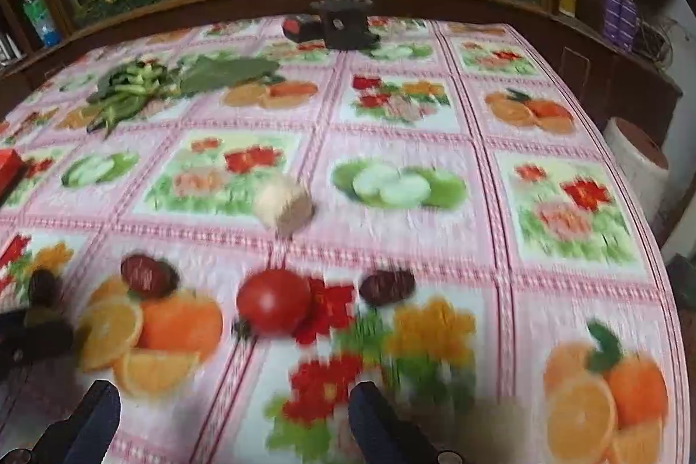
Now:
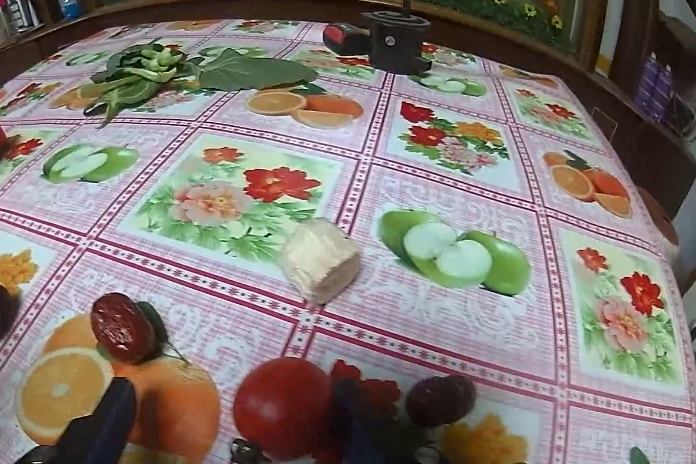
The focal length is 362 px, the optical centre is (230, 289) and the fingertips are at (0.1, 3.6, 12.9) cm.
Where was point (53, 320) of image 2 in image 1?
[92, 284]
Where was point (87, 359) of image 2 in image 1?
[121, 305]
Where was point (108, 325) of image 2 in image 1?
[134, 277]
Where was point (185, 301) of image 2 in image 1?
[190, 251]
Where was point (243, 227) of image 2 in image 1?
[226, 194]
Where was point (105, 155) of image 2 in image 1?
[112, 161]
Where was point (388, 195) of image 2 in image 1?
[340, 152]
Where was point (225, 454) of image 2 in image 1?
[229, 345]
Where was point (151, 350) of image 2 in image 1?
[168, 286]
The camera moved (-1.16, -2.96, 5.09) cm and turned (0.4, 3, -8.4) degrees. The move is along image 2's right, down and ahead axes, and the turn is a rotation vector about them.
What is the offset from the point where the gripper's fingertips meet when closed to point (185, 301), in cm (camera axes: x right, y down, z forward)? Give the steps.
Match in image 1: (190, 251)
Lens distortion: small
Without the rotation = (190, 251) rotated by (-0.4, -3, 8.4) degrees = (177, 246)
Shift in y = 246 - 301 = -55 px
Pixels from centre = 246 - 289 = -43 px
Depth = (focal length · move down - pixels from centre · move ahead) / shift = (362 · (-2.96) - (-43) · 5.09) / (-55) = (-1071.52 - (-218.87)) / (-55) = -852.65 / (-55) = 15.5 cm
Right of the camera = (x - centre x) · depth / focal length = (185 - 230) · 15.5 / 362 = -1.9 cm
Down from the camera = (y - centre y) · depth / focal length = (301 - 289) · 15.5 / 362 = 0.5 cm
Offset = (right, down, depth) - fingertips = (-1.9, 0.5, 15.5) - (0.1, 3.6, 12.9) = (-2.0, -3.1, 2.6) cm
If I closed now, would that point be between the fingertips? no
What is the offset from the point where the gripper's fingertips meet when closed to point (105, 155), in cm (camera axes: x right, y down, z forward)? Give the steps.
Match in image 1: (112, 161)
Lens distortion: too large to triangulate
Depth ≈ 23.4 cm
Right of the camera ≈ -8.9 cm
Down from the camera ≈ -9.5 cm
Offset = (right, down, depth) - fingertips = (-8.9, -9.5, 23.4) - (0.1, 3.6, 12.9) = (-9.0, -13.1, 10.5) cm
If I closed now, would that point be between the fingertips? no
